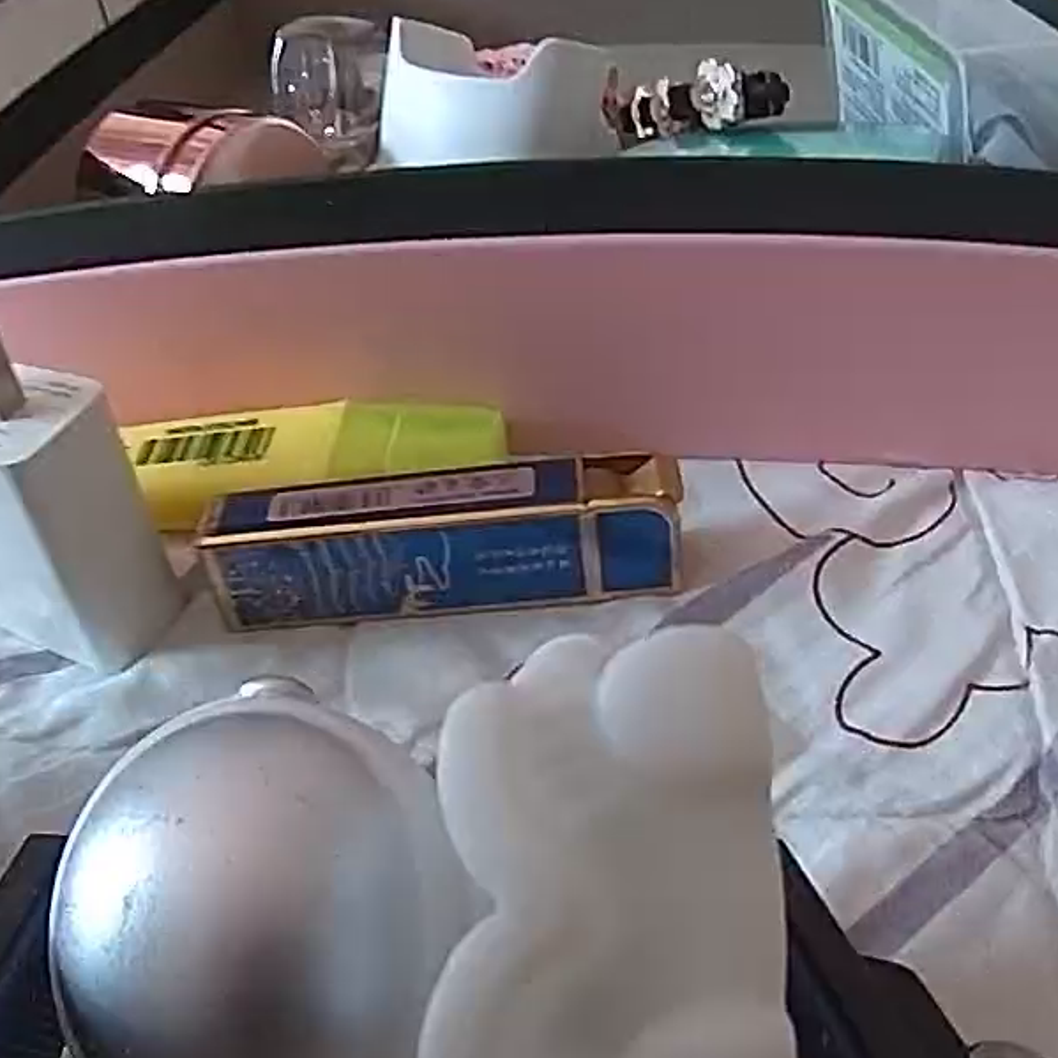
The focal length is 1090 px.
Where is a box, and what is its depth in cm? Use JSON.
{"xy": [530, 532], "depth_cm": 17.2}
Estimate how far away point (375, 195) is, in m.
0.177
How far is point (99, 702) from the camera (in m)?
0.180
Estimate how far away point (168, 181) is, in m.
0.236
